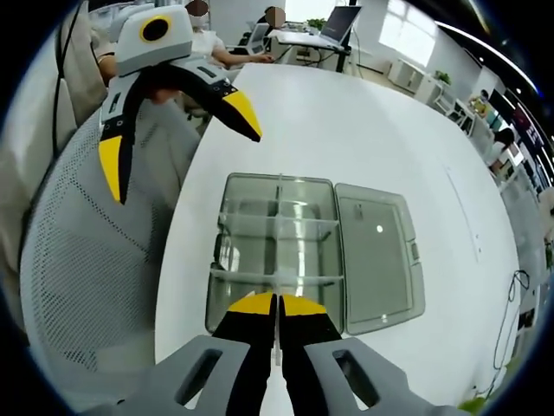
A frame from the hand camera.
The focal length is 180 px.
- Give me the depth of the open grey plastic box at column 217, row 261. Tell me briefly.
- Roughly 0.149 m.
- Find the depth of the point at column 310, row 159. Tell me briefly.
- It's roughly 0.276 m from the lens.
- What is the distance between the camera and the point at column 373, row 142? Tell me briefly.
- Approximately 0.317 m.
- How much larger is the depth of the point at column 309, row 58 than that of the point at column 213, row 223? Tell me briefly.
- Roughly 2.274 m farther from the camera.
